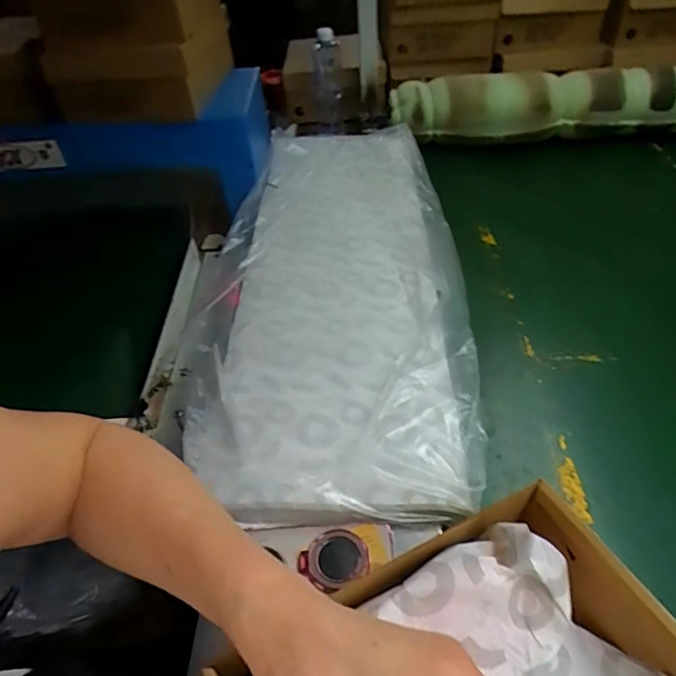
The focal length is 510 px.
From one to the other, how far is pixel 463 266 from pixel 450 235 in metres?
0.091

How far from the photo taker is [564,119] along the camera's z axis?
1.167 meters

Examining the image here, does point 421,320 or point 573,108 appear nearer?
point 421,320

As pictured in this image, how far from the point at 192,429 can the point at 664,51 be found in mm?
1317

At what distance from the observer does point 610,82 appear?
1.135 m

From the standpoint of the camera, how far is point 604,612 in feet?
1.382

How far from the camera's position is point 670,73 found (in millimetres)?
1152

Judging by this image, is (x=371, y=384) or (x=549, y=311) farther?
(x=549, y=311)

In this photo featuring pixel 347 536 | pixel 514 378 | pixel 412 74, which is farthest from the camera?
pixel 412 74

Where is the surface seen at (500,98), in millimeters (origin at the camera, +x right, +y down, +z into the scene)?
(359, -532, 1136)

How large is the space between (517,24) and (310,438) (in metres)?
1.168

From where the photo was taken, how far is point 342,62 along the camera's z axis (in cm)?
119.4

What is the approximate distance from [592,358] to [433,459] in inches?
12.82

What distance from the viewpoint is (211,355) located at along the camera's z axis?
68.9cm

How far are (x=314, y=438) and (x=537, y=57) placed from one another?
119.3 cm

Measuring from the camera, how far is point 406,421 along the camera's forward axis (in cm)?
58.9

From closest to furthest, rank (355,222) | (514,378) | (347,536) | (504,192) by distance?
(347,536)
(514,378)
(355,222)
(504,192)

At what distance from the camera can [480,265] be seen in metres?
0.877

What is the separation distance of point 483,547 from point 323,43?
3.460ft

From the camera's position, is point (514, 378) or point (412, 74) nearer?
point (514, 378)

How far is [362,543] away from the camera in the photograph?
1.729 feet

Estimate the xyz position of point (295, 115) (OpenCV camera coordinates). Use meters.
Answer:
(-0.107, -0.558, 1.286)

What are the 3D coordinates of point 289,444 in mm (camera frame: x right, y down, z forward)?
(-56, 121, 583)
